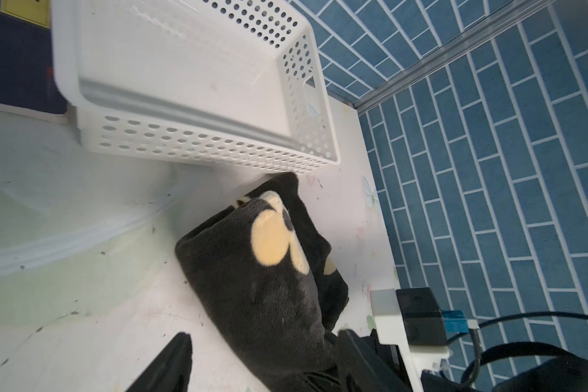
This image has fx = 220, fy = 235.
Query: the depth at the cloth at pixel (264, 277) in centimetres?
Result: 19.4 cm
Query: Compute the up-down displacement of the white perforated basket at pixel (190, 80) from the gripper's pointing axis in the tool frame. In centimetres, please.
Result: up 9.0 cm
Query: Is the white perforated basket leftwards compared to the claw? Reply YES or NO.
Result: YES
Query: Sideways move to line up with the cloth, please. In centimetres, please.
Result: left 0.3 cm
